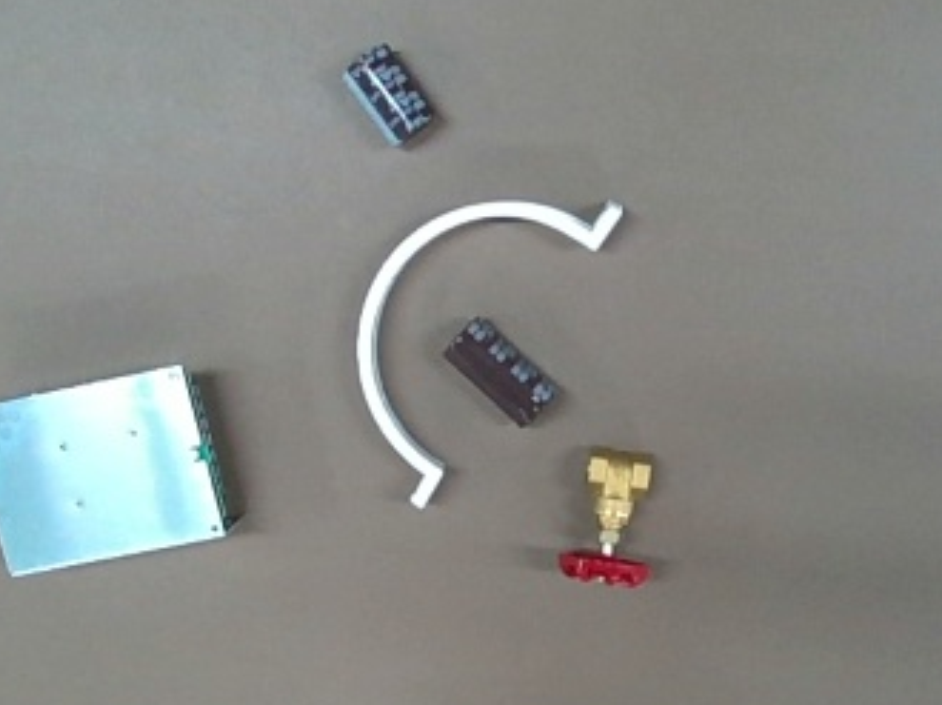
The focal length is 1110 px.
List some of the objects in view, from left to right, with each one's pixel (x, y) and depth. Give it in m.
white curved plastic hook: [589, 235], 0.590 m
brass valve: [618, 480], 0.610 m

